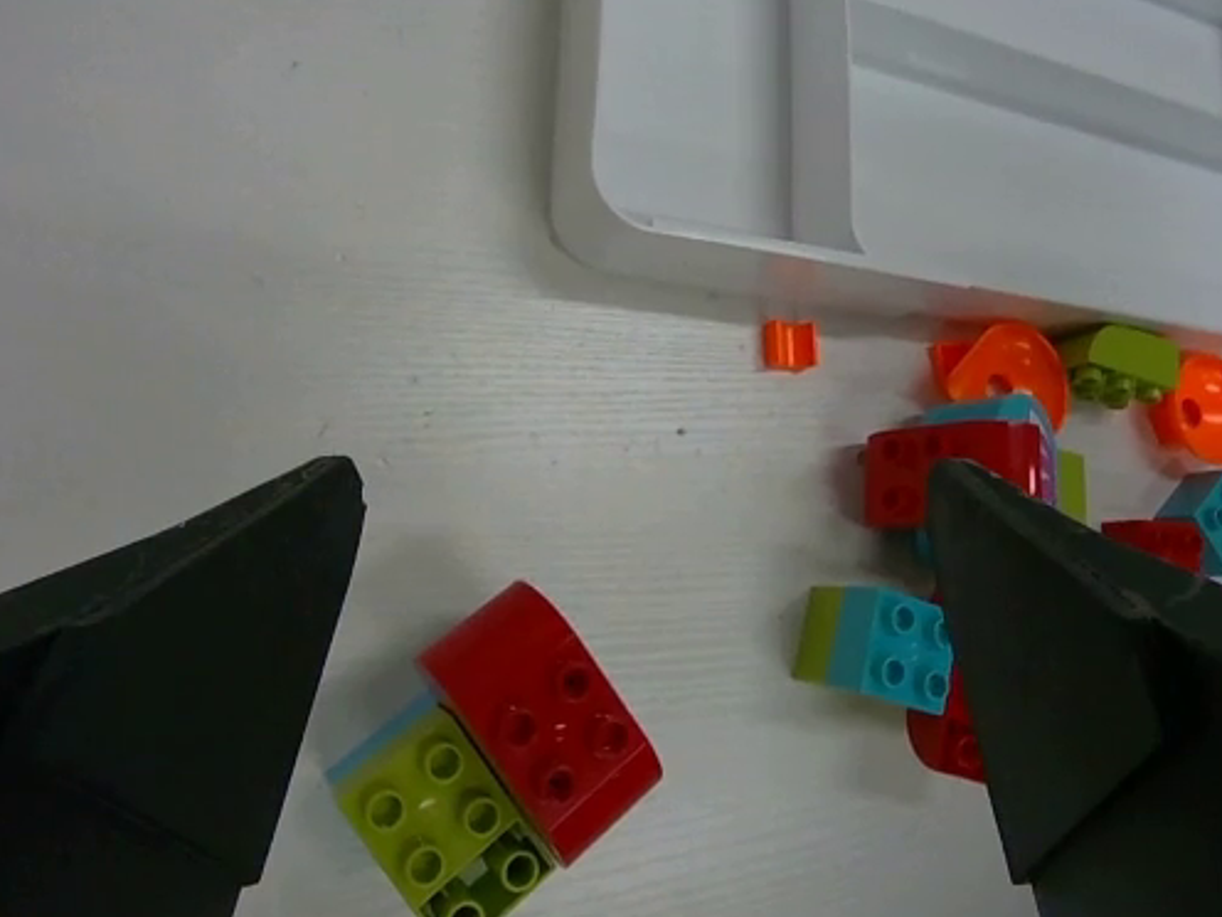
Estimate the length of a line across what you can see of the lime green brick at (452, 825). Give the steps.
True size: about 3.1 cm
Edges: (387, 872), (502, 790)
Size in the image = sqrt((502 - 387)^2 + (872 - 790)^2) = 141 px
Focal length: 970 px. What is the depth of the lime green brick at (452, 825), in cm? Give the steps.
Distance from the camera = focal length * true size / size in the image = 970 * 3.1 / 141 = 21.3 cm
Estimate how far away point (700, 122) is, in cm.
33.8
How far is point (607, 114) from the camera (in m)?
0.323
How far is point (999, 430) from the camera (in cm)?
29.7
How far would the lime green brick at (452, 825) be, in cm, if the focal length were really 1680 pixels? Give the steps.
Distance from the camera = focal length * true size / size in the image = 1680 * 3.1 / 141 = 36.9 cm
